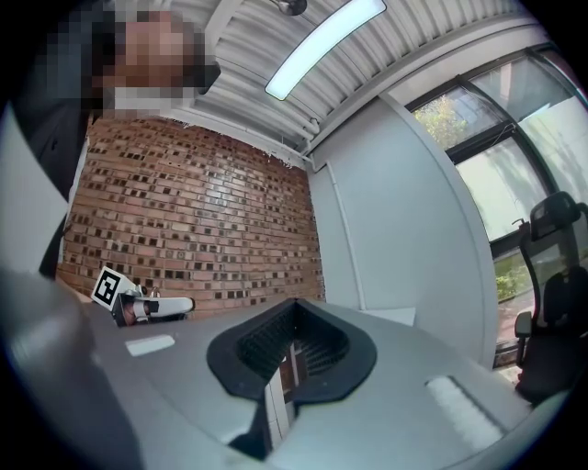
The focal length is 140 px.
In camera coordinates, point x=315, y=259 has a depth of 1.4 meters.
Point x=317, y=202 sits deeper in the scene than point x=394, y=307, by 0.8 meters.
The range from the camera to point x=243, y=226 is 1.0 meters.
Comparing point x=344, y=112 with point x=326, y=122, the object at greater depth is point x=326, y=122.
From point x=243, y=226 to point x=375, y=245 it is 1.1 meters.
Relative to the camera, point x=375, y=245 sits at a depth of 1.0 meters.
